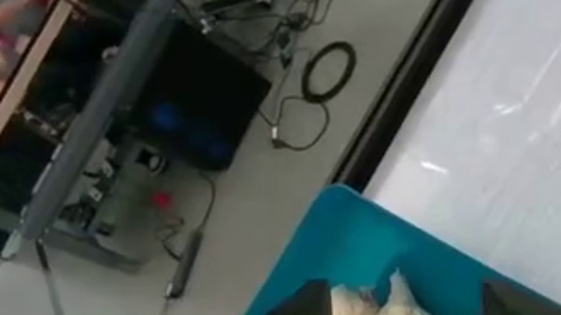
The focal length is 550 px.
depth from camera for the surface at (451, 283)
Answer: About 1 foot
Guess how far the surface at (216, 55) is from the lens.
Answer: About 8 feet
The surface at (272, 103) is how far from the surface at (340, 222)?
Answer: About 7 feet
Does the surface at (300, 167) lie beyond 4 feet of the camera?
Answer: Yes
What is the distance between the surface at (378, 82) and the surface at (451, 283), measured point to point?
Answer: About 6 feet
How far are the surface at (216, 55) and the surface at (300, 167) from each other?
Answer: About 2 feet
